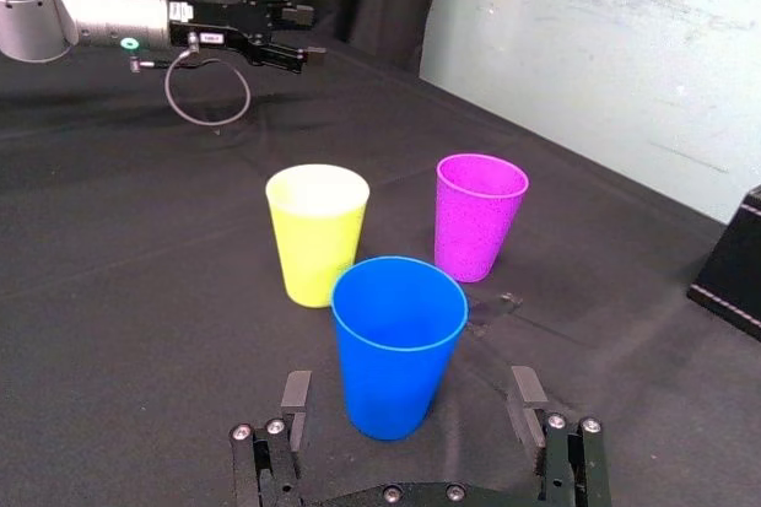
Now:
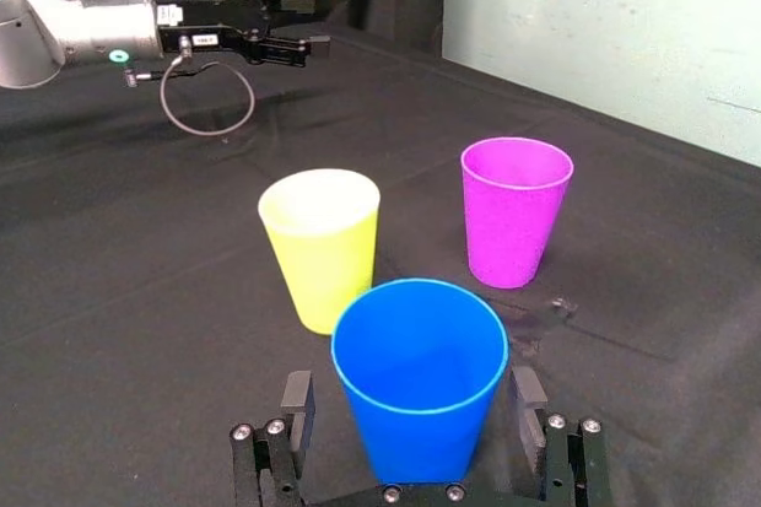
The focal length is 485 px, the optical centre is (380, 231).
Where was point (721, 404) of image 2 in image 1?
[626, 381]
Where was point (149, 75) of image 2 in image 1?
[152, 63]
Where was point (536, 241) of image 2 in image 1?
[494, 242]
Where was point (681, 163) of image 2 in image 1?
[618, 193]
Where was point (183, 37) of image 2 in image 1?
[192, 33]
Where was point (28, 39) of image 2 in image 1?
[46, 18]
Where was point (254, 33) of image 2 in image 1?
[258, 38]
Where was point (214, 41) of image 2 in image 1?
[219, 40]
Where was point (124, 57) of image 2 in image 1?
[134, 44]
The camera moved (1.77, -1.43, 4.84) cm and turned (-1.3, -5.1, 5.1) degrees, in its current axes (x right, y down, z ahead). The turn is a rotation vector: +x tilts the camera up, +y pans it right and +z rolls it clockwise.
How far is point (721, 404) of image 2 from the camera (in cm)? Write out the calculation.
Same point in image 1: (626, 381)
Lens distortion: small
With the camera's turn undone = (626, 381) rotated by (1.3, 5.1, -5.1) degrees = (694, 351)
Parallax in y = 351 - 404 = -53 px
Pixels from centre = 351 - 231 = 120 px
Depth = (focal length * move down - pixels from centre * move ahead) / parallax = (485 * (-1.43) - 120 * 4.84) / (-53) = (-693.55 - 580.8) / (-53) = -1274.35 / (-53) = 24.0 cm
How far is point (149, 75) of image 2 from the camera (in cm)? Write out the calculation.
Same point in image 1: (152, 63)
Lens distortion: small
With the camera's turn undone = (152, 63) rotated by (1.3, 5.1, -5.1) degrees = (187, 76)
Parallax in x = 187 - 149 = 38 px
Pixels from centre = 187 - 380 = -193 px
Depth = (focal length * move right - pixels from centre * move ahead) / parallax = (485 * 1.77 - (-193) * 4.84) / 38 = (858.45 - (-934.12)) / 38 = 1792.57 / 38 = 47.2 cm
